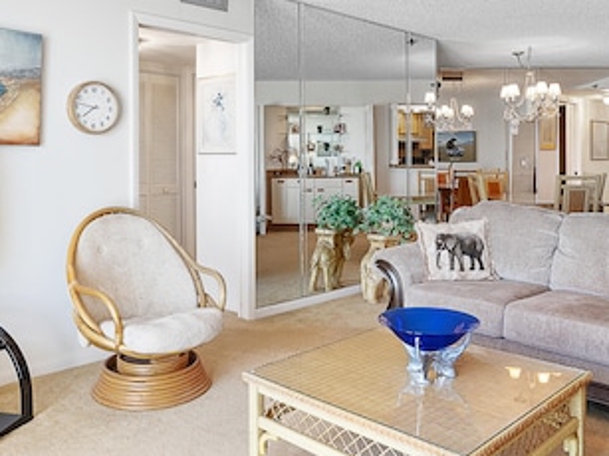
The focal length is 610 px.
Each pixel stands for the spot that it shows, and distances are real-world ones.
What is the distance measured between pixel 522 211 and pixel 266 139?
1.94 m

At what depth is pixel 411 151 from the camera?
5.98 m

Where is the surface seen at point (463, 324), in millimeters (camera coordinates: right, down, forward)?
(583, 349, 2295)

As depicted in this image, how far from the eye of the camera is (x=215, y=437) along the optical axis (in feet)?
8.74

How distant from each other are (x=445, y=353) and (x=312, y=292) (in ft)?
9.64

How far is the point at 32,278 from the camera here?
330 centimetres

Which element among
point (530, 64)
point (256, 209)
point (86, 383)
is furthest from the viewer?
point (530, 64)

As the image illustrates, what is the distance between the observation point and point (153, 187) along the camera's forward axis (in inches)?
231

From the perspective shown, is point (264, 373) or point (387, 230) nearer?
point (264, 373)

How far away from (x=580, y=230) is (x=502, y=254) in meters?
0.47

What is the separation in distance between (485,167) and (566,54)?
114 inches

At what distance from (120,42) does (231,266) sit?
6.05ft

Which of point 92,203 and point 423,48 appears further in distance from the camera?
point 423,48

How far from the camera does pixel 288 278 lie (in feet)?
16.5

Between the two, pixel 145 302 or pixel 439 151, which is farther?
pixel 439 151

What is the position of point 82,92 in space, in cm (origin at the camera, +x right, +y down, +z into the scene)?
(-128, -79, 341)

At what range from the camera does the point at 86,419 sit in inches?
111

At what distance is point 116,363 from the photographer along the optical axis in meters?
3.13

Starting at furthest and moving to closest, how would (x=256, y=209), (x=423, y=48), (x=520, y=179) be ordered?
(x=520, y=179), (x=423, y=48), (x=256, y=209)

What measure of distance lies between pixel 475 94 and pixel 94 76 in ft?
25.7

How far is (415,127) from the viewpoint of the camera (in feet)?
19.5

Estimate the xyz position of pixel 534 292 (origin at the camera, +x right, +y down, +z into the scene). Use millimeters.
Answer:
(1278, 350, 3460)

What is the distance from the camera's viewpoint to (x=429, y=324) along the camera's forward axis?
243 centimetres
